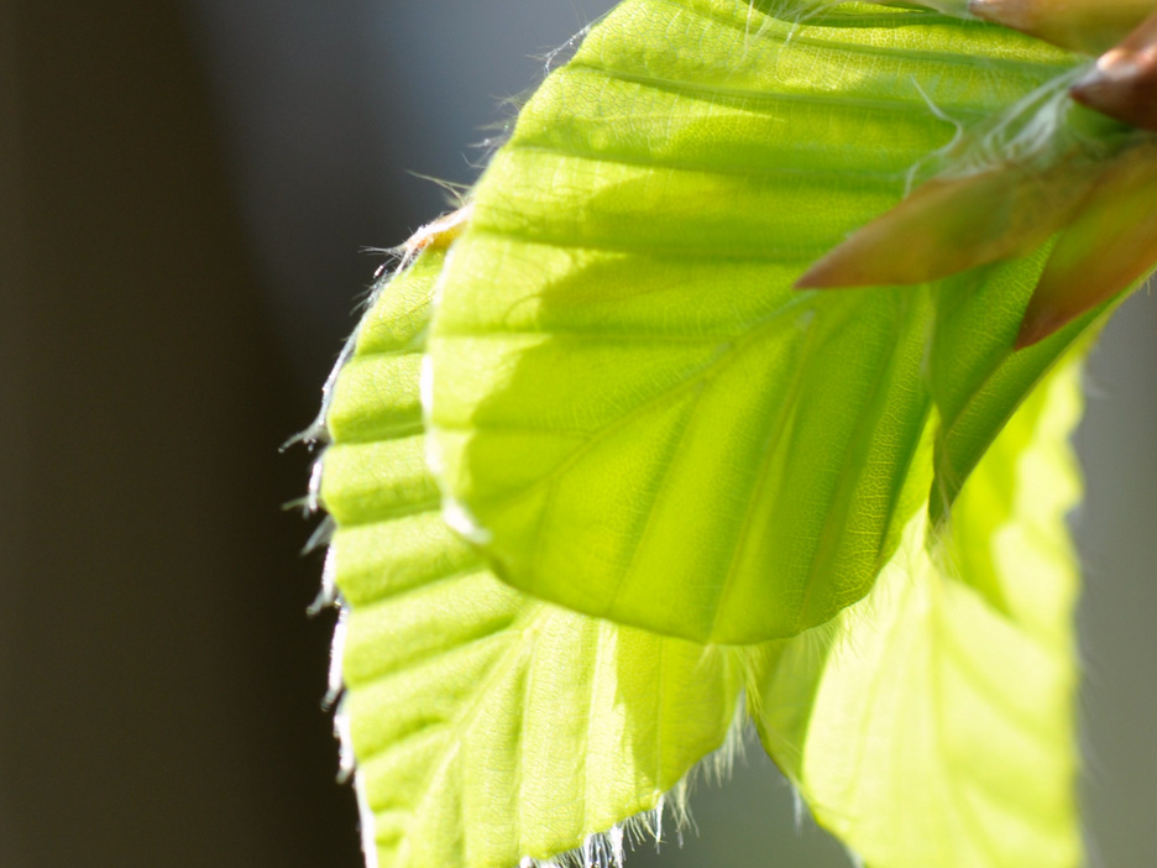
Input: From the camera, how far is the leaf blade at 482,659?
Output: It's roughly 45 mm from the lens.
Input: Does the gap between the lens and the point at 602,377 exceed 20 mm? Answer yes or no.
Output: yes
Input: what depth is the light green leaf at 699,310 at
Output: Roughly 42 mm from the viewpoint.
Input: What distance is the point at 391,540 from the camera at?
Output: 44 mm, roughly.
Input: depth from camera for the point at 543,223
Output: It's 39 mm away.
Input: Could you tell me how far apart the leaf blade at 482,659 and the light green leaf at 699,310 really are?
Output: 13 mm or so.
